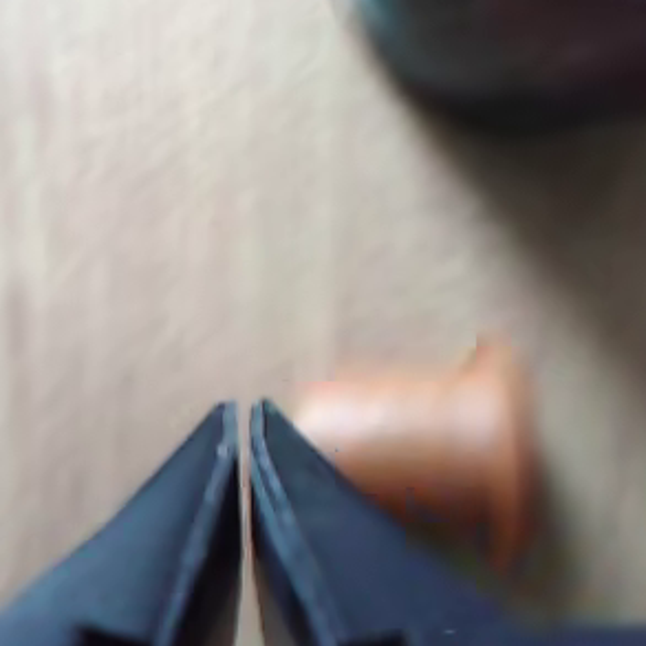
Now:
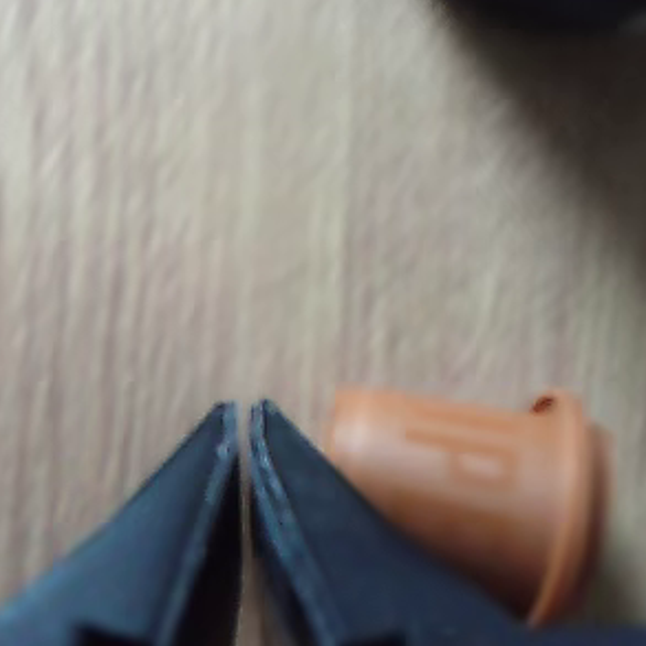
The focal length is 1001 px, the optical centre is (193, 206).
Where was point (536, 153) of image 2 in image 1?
[505, 243]
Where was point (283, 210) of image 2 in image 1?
[275, 305]
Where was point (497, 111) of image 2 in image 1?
[469, 207]
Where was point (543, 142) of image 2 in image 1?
[510, 233]
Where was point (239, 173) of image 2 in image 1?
[234, 272]
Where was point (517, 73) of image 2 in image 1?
[485, 172]
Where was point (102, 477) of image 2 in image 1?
hidden
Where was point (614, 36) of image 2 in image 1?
[573, 134]
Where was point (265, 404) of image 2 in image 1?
on the gripper
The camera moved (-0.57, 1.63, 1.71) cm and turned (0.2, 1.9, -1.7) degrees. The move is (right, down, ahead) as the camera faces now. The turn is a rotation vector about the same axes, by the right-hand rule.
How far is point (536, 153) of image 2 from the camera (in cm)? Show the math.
Match in image 1: (505, 243)
Lens distortion: small
Without the rotation = (505, 243) rotated by (-0.2, -1.9, 1.7) degrees = (468, 255)
Shift in y = 255 - 153 = 102 px
Pixels from centre = 255 - 206 = 49 px
Depth = (focal length * move down - pixels from centre * move ahead) / shift = (1001 * 1.63 - 49 * 1.71) / 102 = (1631.63 - 83.79) / 102 = 1547.84 / 102 = 15.2 cm
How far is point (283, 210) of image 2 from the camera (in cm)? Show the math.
Match in image 1: (275, 305)
Lens distortion: small
Without the rotation = (275, 305) rotated by (-0.2, -1.9, 1.7) degrees = (239, 310)
Shift in y = 310 - 210 = 100 px
Pixels from centre = 310 - 206 = 104 px
Depth = (focal length * move down - pixels from centre * move ahead) / shift = (1001 * 1.63 - 104 * 1.71) / 100 = (1631.63 - 177.84) / 100 = 1453.79 / 100 = 14.5 cm
